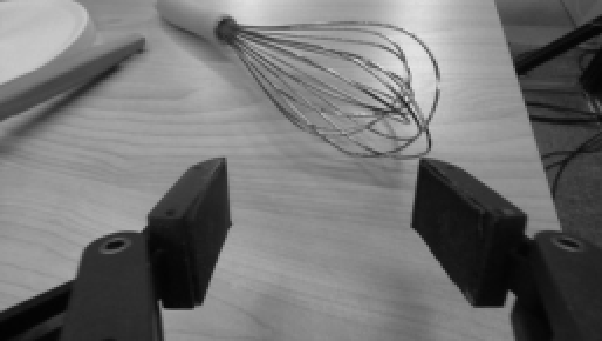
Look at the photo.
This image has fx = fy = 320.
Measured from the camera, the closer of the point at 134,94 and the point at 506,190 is the point at 506,190.
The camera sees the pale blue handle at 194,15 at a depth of 9.4 inches.
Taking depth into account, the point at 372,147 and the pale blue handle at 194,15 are 6.8 inches apart.
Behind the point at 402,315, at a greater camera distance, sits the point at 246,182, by 1.8 inches.
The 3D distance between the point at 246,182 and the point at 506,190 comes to 4.7 inches.
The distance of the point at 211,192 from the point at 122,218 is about 3.5 inches.
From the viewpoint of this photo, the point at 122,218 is 5.9 inches away.
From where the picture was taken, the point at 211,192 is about 3.4 inches away.
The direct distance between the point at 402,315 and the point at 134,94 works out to 8.3 inches.
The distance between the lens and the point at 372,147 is 6.5 inches.
